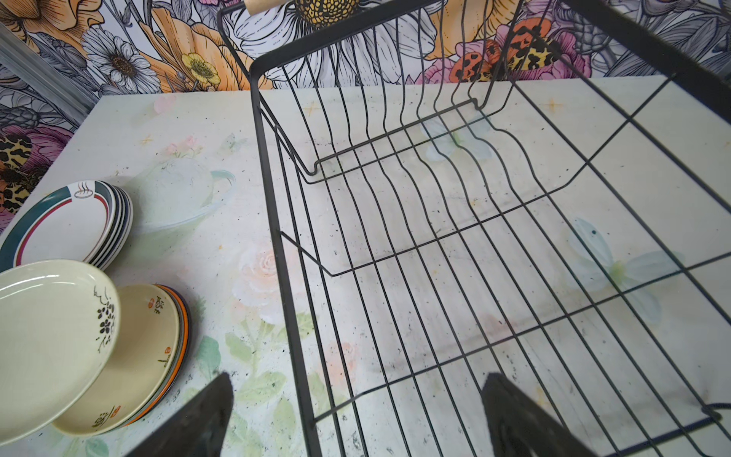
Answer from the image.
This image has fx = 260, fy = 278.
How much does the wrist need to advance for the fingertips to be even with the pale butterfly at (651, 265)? 16.6cm.
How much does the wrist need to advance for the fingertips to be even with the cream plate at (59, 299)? 15.0cm.
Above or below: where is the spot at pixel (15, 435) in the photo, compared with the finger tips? Below.
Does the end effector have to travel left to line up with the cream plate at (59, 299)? Yes.
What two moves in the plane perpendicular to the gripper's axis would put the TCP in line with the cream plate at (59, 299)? Left: 30.2cm / down: 7.7cm.
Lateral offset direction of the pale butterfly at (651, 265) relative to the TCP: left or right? Right.
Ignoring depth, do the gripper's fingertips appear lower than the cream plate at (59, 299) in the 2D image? Yes.
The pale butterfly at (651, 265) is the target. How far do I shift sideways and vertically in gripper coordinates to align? Right: 31.3cm / down: 5.4cm.
